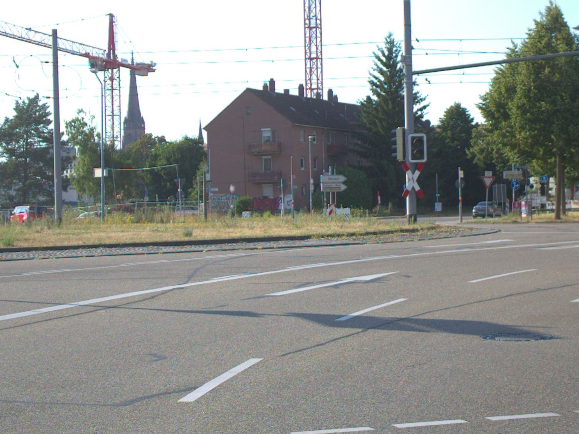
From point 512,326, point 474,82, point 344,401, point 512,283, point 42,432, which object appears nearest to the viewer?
point 42,432

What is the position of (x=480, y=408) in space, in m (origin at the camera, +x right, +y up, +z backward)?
(1.35, -1.34, -9.95)

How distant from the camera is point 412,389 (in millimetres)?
10955

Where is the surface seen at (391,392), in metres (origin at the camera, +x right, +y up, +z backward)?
(0.77, -1.33, -10.67)

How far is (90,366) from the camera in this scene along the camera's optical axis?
40.8ft

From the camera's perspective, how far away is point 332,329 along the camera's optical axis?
612 inches

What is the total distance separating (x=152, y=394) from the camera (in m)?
10.7

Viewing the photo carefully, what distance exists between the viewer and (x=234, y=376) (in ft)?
38.0

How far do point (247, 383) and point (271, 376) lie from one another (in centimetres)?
42

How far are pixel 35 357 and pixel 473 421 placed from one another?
512 cm

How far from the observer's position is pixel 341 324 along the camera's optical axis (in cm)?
1598

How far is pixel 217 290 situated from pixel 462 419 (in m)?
11.7

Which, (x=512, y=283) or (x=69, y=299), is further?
(x=512, y=283)

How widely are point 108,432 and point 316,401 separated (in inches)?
76.2

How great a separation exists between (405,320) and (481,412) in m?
6.70

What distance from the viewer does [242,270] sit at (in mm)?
25385

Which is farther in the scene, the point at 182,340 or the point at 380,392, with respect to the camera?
the point at 182,340

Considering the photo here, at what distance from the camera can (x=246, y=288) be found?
70.5 ft

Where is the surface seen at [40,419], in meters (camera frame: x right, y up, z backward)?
(-1.70, -1.37, -9.54)

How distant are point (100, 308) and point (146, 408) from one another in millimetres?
8454

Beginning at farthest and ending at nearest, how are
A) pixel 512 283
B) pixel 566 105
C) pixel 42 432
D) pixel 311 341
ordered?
pixel 566 105, pixel 512 283, pixel 311 341, pixel 42 432

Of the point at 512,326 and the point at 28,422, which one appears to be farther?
the point at 512,326

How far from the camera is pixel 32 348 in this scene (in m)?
13.9
